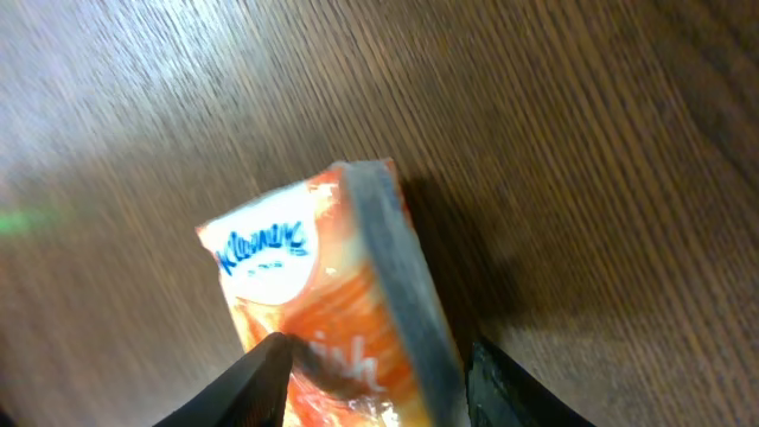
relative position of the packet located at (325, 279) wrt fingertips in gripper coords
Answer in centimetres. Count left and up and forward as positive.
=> +1.0, +2.7, -0.8
